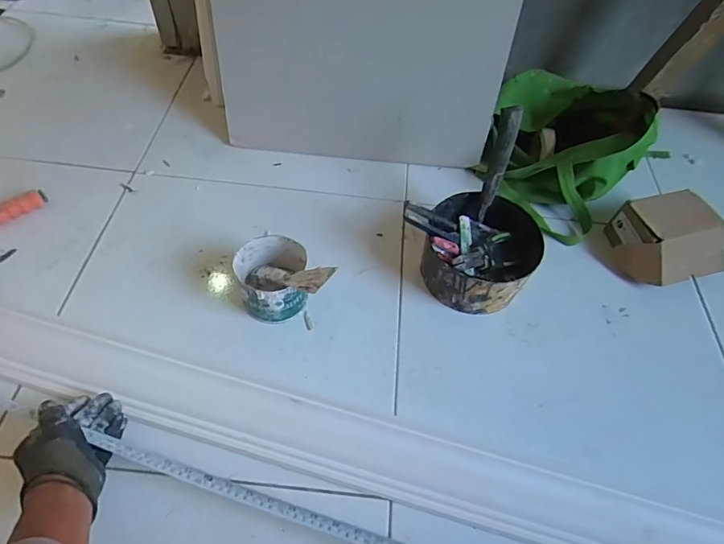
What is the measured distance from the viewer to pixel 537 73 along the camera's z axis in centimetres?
87.4

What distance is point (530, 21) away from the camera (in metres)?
1.036

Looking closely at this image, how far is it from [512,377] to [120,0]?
1350 mm

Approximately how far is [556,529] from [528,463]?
0.076 m

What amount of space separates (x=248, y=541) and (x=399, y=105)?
718 mm

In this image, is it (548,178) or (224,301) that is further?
(548,178)

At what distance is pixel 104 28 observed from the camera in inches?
43.63

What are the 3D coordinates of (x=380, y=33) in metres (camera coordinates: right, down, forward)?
(0.031, -0.415, 0.808)

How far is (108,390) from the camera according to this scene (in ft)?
1.968

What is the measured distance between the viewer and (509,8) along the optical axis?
725mm

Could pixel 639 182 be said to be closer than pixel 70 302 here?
No

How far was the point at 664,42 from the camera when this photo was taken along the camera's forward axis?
2.804ft

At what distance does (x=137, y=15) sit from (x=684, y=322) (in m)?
1.396

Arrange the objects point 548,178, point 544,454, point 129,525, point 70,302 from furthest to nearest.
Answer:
point 548,178 > point 70,302 > point 544,454 > point 129,525

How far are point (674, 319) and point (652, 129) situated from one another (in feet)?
1.011

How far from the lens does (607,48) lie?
0.964 metres

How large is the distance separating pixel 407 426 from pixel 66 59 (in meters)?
1.077

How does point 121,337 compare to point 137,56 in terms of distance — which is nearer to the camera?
point 121,337

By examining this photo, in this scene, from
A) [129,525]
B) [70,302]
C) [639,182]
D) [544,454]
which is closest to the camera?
[129,525]

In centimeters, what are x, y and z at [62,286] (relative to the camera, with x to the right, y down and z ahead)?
(-45.7, 2.3, 70.9)

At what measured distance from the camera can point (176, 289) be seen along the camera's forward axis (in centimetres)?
71.8

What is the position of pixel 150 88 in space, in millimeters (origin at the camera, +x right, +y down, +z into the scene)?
(-477, -414, 1046)

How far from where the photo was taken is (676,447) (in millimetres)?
666
